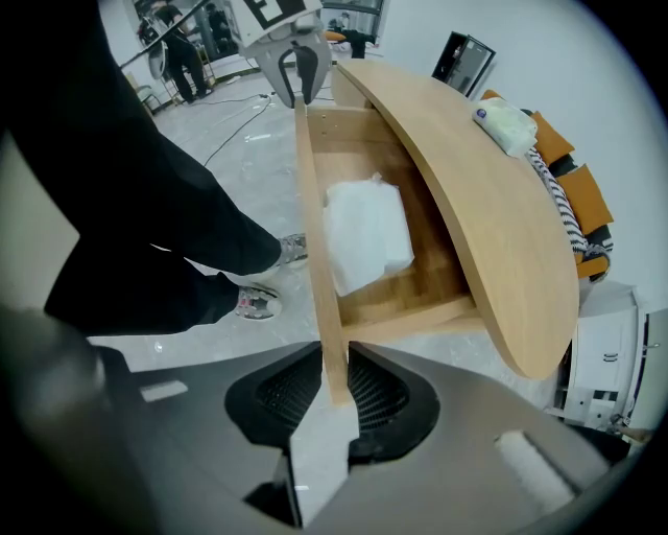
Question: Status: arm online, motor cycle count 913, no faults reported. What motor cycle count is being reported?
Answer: 913 cycles

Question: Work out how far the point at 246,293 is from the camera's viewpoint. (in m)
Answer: ~0.446 metres.

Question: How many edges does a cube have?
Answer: A cube has twelve edges.

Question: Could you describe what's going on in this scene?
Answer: A gripper is holding the edge of an open wooden drawer with a white package inside, under a curved tabletop. Someone in dark trousers and sneakers stands beside it, and another mechanical gripper reaches in from the top. Further back there are orange cushions, a white cabinet and another person in dark clothes.

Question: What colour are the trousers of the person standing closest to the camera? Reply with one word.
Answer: Black

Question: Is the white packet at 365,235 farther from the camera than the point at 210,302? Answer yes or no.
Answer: No.

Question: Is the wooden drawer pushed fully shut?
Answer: No, the drawer is pulled open.

